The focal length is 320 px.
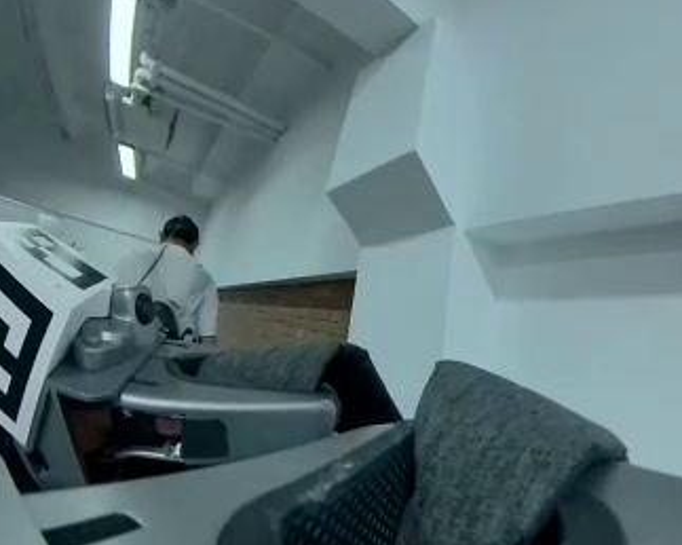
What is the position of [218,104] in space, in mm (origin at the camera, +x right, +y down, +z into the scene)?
(-1344, -1723, 3149)

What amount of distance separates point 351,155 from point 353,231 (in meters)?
0.275

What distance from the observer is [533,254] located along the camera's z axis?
785 millimetres

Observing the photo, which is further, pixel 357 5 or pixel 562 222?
pixel 357 5

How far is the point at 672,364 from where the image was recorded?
422 mm

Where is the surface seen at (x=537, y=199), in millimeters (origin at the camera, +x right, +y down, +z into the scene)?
(455, -175, 642)

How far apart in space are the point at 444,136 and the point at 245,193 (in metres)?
3.460

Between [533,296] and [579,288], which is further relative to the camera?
[533,296]

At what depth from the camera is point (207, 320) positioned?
160.2 cm

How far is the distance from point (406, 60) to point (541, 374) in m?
1.068

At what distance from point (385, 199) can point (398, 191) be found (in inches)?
2.71

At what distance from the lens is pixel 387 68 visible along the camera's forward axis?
1036mm

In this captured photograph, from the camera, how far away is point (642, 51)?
44.1 centimetres

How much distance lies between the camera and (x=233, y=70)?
3.125m

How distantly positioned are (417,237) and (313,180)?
4.312ft

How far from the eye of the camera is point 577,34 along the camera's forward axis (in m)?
0.606

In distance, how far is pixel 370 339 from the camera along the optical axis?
3.405 ft

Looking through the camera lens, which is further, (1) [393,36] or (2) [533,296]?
(1) [393,36]

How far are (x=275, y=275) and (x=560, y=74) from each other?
1.956 metres

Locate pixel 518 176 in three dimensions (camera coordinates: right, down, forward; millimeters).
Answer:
(442, -249, 703)

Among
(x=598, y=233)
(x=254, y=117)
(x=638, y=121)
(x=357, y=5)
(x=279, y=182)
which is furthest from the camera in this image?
(x=254, y=117)

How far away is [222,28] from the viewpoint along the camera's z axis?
2.589 meters

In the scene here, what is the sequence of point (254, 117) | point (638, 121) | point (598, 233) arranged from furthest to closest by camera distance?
1. point (254, 117)
2. point (598, 233)
3. point (638, 121)
